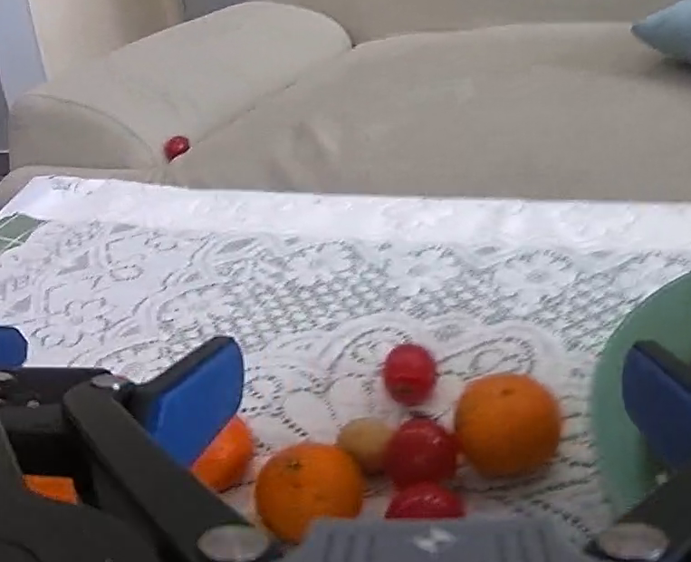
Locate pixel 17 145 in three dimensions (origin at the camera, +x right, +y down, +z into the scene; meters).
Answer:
(-0.490, -0.182, 0.910)

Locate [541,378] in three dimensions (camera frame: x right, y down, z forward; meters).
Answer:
(0.097, 0.051, 0.332)

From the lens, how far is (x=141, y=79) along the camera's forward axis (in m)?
0.911

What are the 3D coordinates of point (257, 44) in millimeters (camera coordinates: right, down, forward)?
(-150, -379, 1058)

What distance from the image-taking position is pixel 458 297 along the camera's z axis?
1.346 ft

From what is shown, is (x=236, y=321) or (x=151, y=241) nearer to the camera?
(x=236, y=321)

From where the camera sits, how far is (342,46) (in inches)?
47.47

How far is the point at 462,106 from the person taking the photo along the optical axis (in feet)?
2.292

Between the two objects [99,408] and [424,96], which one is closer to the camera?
[99,408]

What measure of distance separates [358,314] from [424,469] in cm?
15.9

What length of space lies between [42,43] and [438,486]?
2522 millimetres

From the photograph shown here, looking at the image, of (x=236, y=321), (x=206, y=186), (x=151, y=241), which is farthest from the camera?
(x=206, y=186)

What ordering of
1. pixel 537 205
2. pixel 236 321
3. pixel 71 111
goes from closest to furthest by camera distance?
pixel 236 321
pixel 537 205
pixel 71 111

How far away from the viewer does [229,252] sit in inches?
20.47

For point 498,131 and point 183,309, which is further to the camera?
point 498,131

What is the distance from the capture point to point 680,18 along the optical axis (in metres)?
0.622

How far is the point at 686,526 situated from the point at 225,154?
0.724 m

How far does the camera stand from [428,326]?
15.42 inches

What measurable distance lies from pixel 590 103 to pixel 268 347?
0.432 meters

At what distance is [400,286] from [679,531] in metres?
0.376

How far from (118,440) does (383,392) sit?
27.5 centimetres

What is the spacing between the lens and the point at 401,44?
1.009 meters

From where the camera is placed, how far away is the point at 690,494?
65mm
